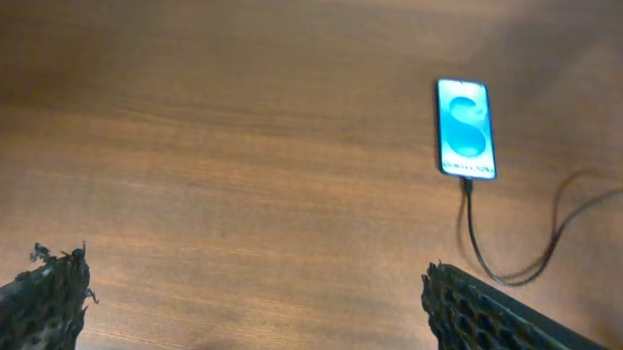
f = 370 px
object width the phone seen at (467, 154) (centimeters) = 8.0
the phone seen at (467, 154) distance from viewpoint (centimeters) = 51.8
